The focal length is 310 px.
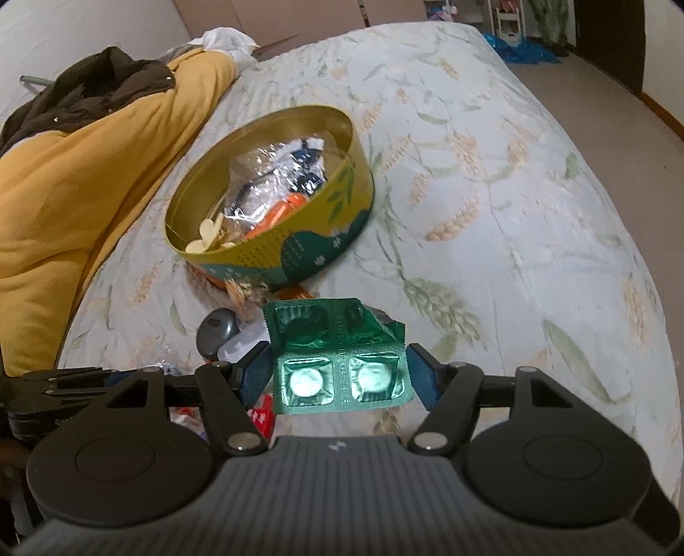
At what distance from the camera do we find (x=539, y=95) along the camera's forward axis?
1413 mm

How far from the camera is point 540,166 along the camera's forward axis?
30.6 cm

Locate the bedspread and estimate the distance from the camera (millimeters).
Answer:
[534,180], 297 millimeters

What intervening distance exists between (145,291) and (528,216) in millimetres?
491

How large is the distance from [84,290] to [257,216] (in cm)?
39.8

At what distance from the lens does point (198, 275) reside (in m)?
0.39

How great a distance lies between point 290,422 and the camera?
0.24 metres

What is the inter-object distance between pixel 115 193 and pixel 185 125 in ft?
0.72

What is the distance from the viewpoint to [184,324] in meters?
0.35

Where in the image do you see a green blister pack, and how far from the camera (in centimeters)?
[337, 355], 13.4 centimeters

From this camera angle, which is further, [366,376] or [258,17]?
[258,17]

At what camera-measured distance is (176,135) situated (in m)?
0.58

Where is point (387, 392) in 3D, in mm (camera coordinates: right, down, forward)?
(21, 51, 128)

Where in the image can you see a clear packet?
[278,180]

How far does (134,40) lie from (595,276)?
2222mm

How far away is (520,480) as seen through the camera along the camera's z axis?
0.133ft

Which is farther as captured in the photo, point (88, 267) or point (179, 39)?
point (179, 39)

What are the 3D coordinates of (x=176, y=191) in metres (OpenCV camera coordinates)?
(-0.210, -0.105, 0.368)

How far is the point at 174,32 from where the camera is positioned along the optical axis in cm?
160.6

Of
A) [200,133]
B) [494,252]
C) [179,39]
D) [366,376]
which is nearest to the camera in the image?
[366,376]
